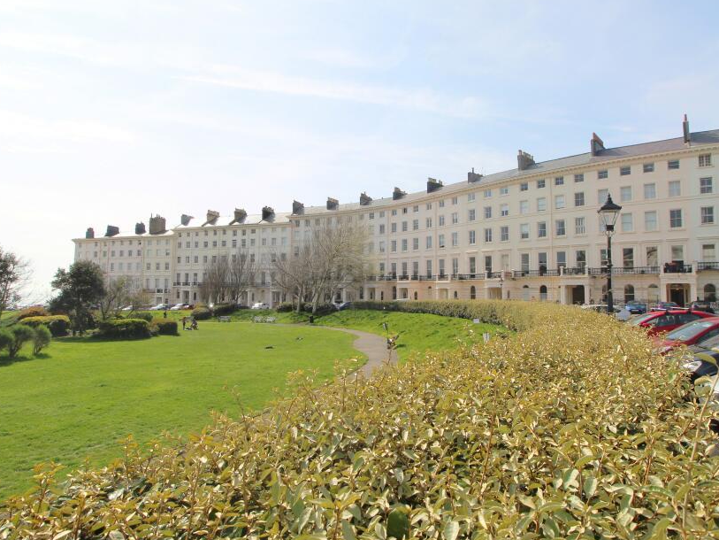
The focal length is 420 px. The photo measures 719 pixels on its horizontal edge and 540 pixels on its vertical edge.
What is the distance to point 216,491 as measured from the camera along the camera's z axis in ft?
7.53

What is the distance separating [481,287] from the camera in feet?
204

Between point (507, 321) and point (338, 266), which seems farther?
point (338, 266)

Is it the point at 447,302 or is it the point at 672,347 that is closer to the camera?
the point at 672,347

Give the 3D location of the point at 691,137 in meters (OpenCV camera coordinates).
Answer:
(39.10, -15.54, 50.88)

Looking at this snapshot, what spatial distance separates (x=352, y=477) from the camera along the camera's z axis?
6.92ft

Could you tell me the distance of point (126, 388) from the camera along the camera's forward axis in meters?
12.6

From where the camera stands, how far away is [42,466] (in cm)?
246

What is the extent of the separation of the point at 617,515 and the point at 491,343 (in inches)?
190

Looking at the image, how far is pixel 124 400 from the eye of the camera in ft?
35.9

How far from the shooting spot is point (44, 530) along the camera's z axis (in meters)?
2.06

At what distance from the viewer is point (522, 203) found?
60.2 m

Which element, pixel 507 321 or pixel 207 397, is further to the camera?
pixel 507 321

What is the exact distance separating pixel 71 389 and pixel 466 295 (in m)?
57.7

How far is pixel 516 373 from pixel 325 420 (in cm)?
264

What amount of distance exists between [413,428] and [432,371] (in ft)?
5.79

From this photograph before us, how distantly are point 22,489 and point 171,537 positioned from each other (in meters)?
5.39

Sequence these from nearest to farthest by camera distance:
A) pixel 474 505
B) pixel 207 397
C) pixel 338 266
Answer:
pixel 474 505 < pixel 207 397 < pixel 338 266

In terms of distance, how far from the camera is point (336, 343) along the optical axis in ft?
84.0

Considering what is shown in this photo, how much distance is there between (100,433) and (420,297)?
65379 millimetres

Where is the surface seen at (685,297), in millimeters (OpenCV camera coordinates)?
(36174, 3135, 47458)

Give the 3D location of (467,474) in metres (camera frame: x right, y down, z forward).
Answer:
(0.68, 1.29, 2.66)

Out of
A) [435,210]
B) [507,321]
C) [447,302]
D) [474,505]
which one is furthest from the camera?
[435,210]
